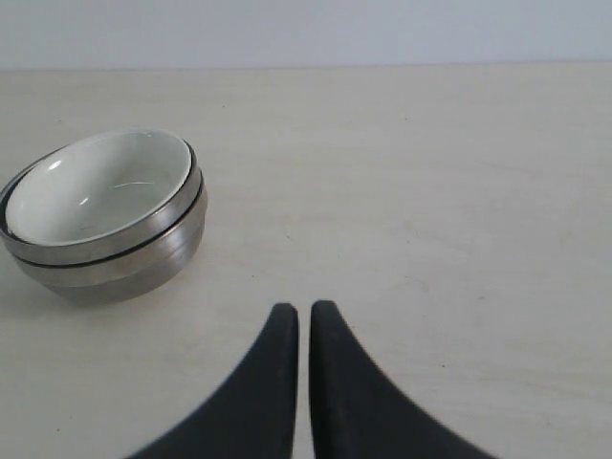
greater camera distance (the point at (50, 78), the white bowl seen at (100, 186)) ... point at (50, 78)
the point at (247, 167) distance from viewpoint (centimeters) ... 47.7
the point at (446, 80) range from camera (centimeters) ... 59.3
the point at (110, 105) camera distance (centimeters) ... 62.2
